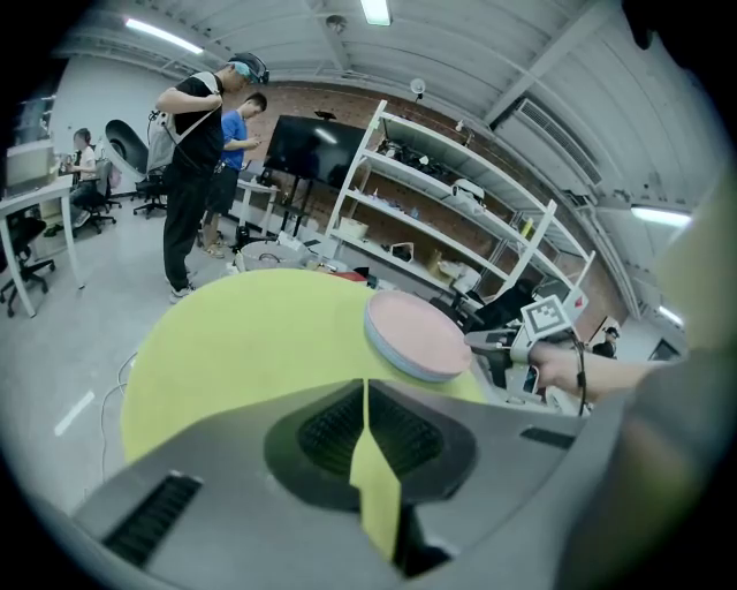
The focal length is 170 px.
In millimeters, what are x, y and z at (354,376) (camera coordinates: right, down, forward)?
(-17, 117, 237)

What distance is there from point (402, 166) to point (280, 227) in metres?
1.976

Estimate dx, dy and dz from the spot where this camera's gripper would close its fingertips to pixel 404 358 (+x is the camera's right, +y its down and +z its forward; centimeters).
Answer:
(5.4, 4.9, 15.5)

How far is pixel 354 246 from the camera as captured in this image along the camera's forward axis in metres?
2.361

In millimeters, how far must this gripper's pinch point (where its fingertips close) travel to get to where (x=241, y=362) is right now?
172

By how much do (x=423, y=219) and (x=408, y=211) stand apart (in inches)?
8.64

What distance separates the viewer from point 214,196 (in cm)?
120.0

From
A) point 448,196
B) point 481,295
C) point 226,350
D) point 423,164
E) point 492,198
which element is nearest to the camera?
point 226,350

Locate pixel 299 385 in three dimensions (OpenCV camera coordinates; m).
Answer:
(-0.079, 0.110, 0.189)

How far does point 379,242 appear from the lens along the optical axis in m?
2.283

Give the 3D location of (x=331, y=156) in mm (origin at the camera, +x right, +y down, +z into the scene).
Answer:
(-375, -1510, 1575)

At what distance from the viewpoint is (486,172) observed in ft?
4.367

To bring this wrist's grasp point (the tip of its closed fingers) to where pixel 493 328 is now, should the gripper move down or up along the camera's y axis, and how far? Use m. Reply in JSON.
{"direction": "down", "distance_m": 0.214}

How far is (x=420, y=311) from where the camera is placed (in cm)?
45.0

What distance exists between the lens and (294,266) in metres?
1.294

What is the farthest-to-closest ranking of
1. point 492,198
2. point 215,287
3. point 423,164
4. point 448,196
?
point 492,198 → point 448,196 → point 423,164 → point 215,287

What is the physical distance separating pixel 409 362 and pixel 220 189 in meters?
2.039

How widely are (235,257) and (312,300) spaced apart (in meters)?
1.678

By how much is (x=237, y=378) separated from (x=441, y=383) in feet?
1.068

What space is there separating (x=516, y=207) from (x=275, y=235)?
3.420 metres

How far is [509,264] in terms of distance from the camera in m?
1.997

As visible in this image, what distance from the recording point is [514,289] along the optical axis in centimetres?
129.5

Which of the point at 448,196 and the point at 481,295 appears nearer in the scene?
the point at 448,196

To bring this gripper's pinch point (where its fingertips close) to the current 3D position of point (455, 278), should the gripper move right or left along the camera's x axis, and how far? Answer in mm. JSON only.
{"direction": "right", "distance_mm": 902}

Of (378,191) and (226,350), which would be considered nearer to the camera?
(226,350)

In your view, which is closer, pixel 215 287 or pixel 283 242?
pixel 215 287

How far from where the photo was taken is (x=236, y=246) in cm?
168.0
